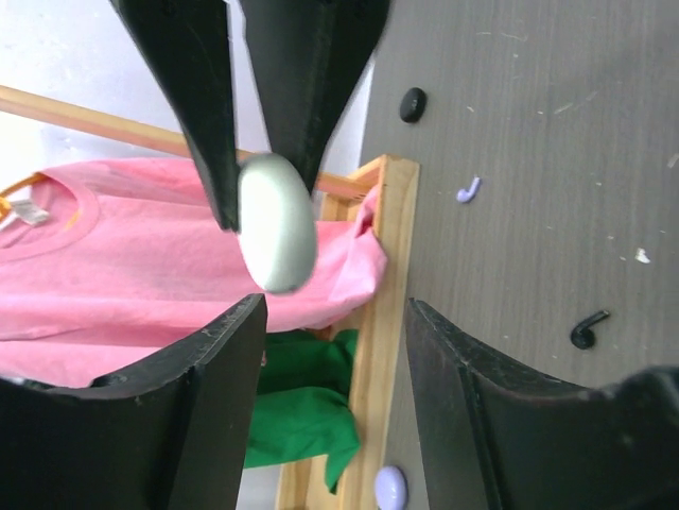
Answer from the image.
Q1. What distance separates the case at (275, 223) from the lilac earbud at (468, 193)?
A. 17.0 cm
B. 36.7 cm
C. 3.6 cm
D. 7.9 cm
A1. B. 36.7 cm

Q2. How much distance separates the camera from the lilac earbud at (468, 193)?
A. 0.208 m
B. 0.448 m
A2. B. 0.448 m

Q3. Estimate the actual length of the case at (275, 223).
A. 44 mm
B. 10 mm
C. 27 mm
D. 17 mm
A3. A. 44 mm

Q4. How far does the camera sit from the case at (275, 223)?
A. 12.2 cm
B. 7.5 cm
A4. A. 12.2 cm

